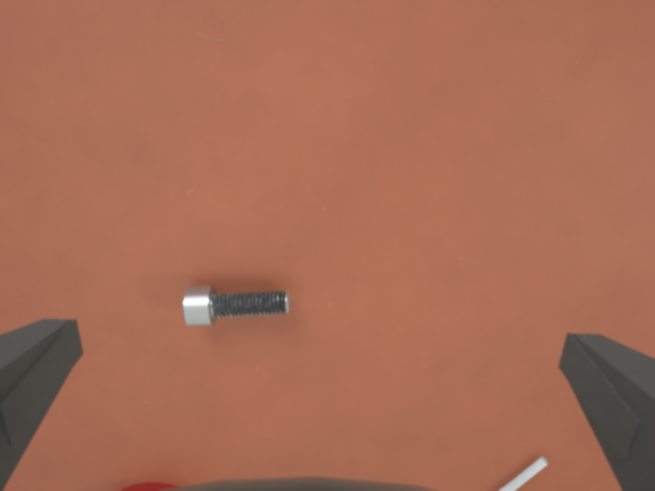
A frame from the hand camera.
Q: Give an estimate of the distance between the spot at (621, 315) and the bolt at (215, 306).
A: around 265 millimetres
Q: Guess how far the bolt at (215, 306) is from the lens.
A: around 298 millimetres
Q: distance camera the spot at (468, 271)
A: around 310 millimetres
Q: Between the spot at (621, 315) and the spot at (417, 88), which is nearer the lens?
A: the spot at (417, 88)
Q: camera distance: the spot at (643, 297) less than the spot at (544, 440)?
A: yes
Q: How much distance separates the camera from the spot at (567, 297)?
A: around 319 millimetres
